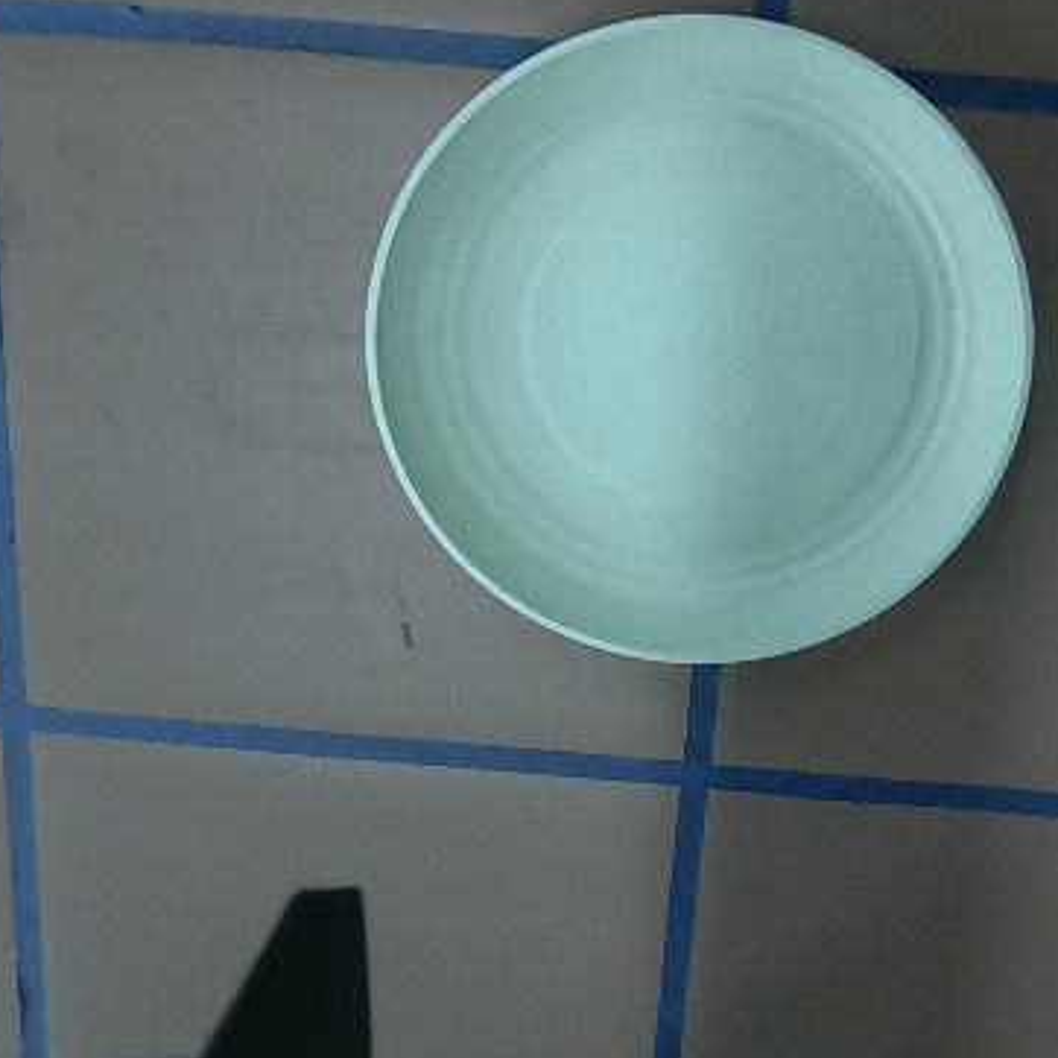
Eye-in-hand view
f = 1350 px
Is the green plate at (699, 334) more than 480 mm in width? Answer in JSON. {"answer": false}
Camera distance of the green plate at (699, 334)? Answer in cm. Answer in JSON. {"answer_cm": 42.7}
